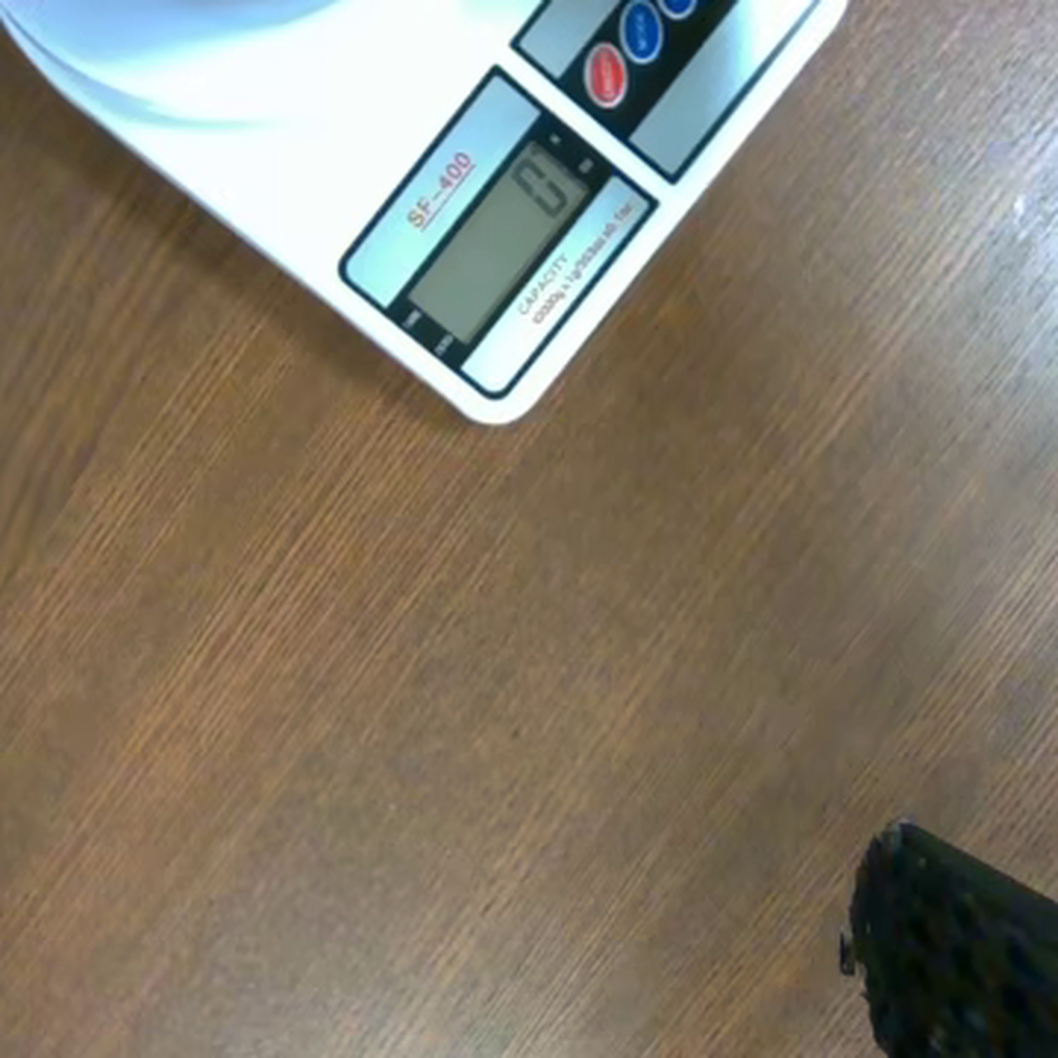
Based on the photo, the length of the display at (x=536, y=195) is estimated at 5 centimetres.
